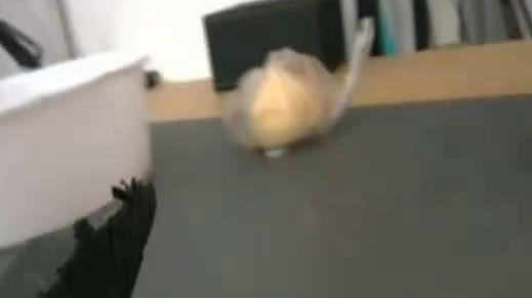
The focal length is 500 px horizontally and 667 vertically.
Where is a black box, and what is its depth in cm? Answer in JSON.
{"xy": [304, 22], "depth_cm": 75.3}
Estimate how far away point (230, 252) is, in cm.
36.9
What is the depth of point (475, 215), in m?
0.346
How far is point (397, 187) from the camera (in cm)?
40.3
